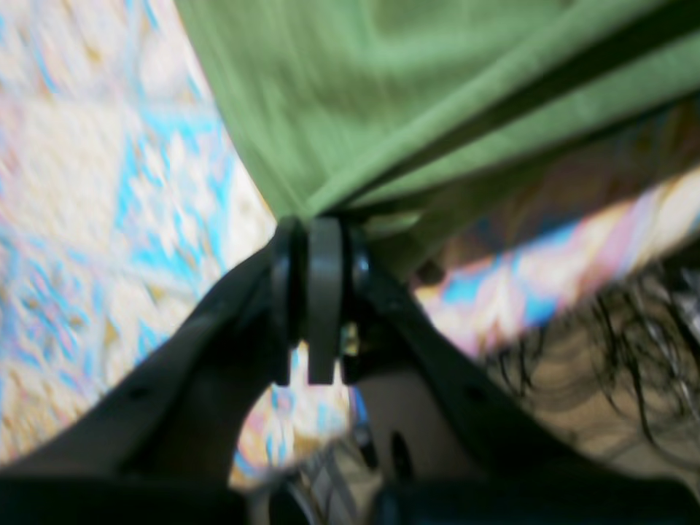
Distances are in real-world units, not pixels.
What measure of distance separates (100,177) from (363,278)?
8.96 inches

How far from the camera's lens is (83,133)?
24.6 cm

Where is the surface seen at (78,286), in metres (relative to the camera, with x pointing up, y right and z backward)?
(-0.016, -0.179, -0.246)

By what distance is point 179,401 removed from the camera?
59 mm

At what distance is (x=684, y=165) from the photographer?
0.499 feet

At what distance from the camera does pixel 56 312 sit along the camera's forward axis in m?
0.252

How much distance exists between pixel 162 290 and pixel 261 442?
10.3 cm

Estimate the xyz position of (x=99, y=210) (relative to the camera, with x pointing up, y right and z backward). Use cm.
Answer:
(3.4, -16.1, -24.1)

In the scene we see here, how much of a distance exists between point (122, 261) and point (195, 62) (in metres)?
0.126

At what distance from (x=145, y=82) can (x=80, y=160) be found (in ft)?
0.232

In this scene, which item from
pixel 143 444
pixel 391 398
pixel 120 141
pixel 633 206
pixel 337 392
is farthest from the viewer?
pixel 120 141

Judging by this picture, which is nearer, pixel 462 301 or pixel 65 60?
pixel 462 301

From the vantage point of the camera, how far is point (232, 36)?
199 mm

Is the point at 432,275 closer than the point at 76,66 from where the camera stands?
Yes

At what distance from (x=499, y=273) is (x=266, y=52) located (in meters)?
0.149

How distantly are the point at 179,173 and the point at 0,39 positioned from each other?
206mm

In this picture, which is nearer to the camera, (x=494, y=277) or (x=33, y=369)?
(x=494, y=277)

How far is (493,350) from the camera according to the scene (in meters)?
0.172

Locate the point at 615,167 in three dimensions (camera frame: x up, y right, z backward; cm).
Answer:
(3.6, 10.0, -15.8)

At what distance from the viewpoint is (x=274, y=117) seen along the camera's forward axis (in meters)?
0.188

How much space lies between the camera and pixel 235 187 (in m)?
0.209

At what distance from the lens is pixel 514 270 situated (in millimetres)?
169

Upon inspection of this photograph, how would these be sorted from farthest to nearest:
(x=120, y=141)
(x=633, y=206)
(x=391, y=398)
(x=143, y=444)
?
(x=120, y=141) → (x=633, y=206) → (x=391, y=398) → (x=143, y=444)
